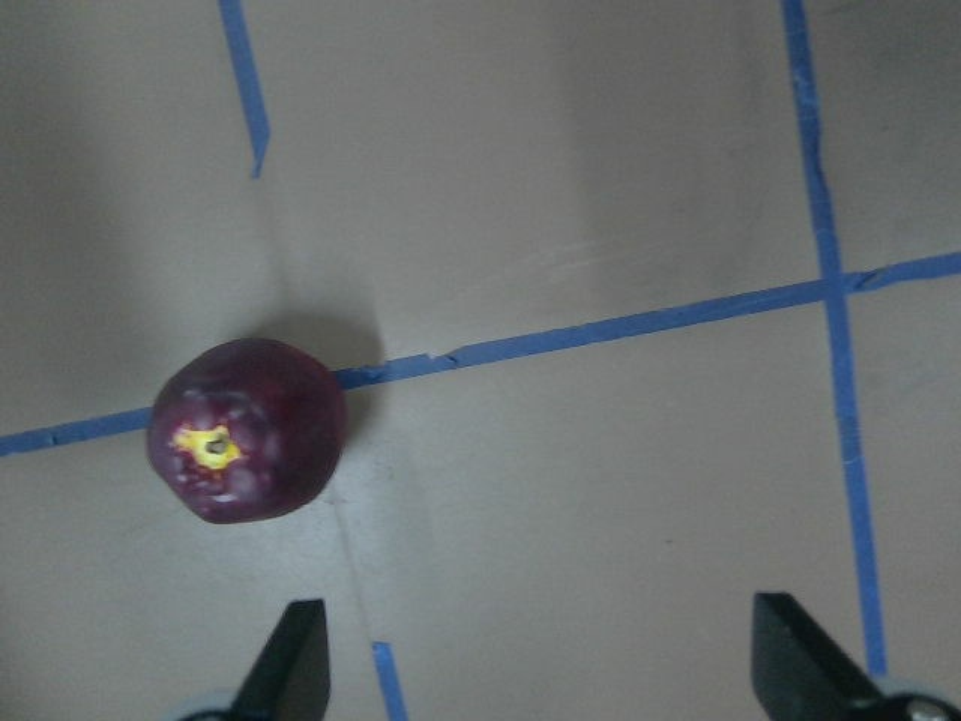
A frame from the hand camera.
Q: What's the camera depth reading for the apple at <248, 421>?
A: 0.266 metres
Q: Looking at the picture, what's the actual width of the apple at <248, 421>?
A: 0.076 metres
